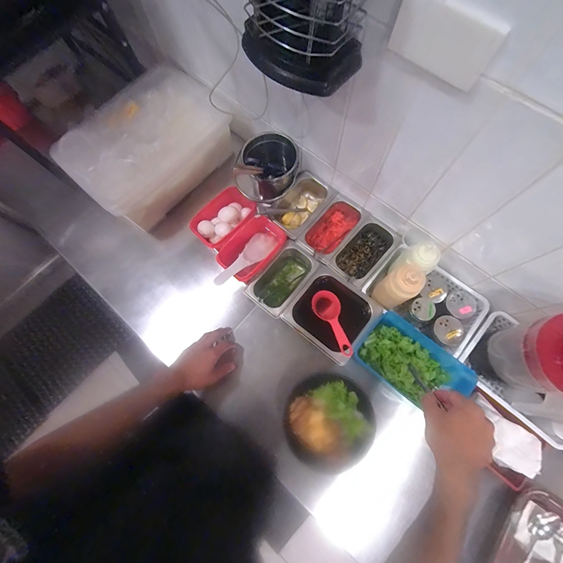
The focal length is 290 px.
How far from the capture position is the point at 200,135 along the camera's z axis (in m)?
0.721

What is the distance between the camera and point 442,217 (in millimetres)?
567

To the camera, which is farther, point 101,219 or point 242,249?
point 101,219

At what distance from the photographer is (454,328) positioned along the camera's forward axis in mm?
619

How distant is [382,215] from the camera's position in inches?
27.69

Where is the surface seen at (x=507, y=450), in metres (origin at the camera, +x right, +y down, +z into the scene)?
(0.435, 0.325, 0.549)

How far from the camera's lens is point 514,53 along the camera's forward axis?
30.8 centimetres

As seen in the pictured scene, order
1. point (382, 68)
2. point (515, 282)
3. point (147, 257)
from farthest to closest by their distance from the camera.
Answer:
point (147, 257) → point (515, 282) → point (382, 68)

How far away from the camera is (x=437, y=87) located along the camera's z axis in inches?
15.34

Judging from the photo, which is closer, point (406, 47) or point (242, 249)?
point (406, 47)

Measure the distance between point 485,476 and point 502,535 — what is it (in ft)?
0.316

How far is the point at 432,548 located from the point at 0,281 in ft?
5.521

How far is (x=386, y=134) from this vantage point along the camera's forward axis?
514 mm

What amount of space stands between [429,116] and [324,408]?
555 millimetres

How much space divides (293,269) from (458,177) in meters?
0.397

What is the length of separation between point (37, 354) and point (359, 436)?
766 mm

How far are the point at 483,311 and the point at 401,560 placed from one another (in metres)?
0.506

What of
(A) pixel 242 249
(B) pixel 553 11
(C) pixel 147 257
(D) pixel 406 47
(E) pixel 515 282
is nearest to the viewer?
(B) pixel 553 11

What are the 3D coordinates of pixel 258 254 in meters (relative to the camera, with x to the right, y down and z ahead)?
(-0.058, -0.068, 0.728)

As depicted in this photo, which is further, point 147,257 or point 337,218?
point 147,257

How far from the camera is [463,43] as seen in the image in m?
0.331

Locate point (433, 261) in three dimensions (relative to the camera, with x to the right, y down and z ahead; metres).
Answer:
(0.301, -0.040, 0.568)

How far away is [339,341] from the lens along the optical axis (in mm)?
633
